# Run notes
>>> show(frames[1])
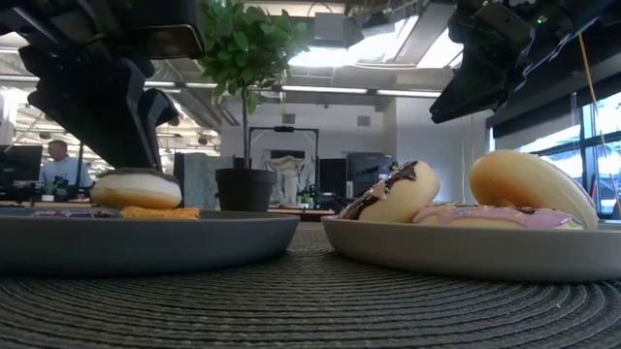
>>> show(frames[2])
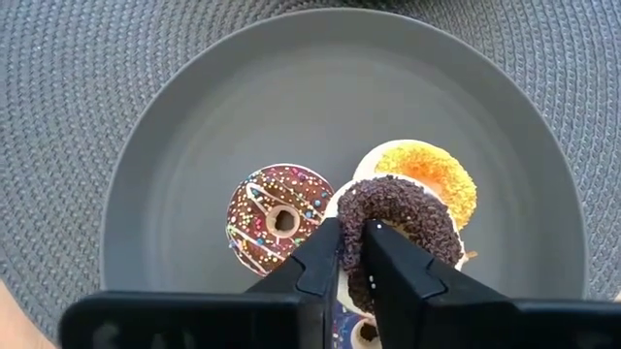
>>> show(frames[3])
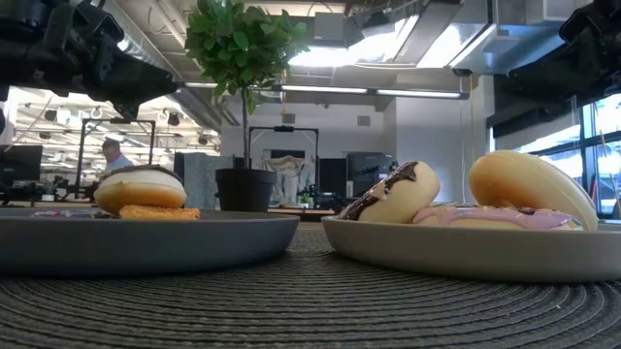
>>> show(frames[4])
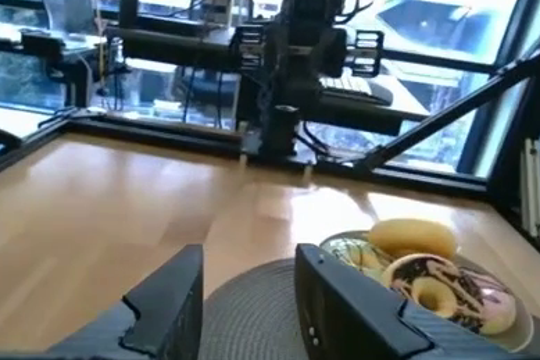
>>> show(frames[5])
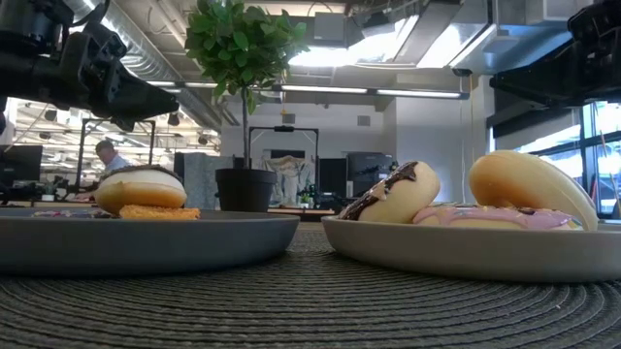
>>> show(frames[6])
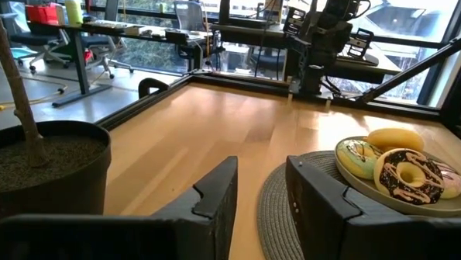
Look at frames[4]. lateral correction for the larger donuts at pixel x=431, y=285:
right
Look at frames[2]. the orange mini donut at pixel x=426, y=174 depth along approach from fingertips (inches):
1.0
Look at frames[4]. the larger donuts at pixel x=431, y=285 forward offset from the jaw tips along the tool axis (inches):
8.9
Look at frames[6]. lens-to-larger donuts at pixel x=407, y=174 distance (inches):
13.6
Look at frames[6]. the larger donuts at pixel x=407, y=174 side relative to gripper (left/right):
right
